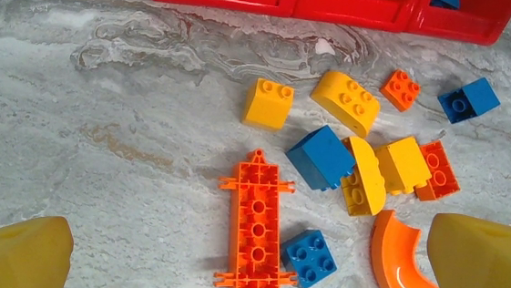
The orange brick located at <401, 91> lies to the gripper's right.
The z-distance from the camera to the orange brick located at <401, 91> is 14 inches.
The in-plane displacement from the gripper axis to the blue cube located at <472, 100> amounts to 9 inches to the right and 3 inches down.
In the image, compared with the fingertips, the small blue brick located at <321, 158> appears higher.
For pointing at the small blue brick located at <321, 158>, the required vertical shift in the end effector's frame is down.
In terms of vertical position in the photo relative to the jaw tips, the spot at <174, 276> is further down.
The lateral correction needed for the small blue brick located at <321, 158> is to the right.
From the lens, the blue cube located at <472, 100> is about 14 inches away.
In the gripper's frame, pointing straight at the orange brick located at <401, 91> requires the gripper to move down.
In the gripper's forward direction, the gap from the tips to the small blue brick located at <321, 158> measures 6 inches.
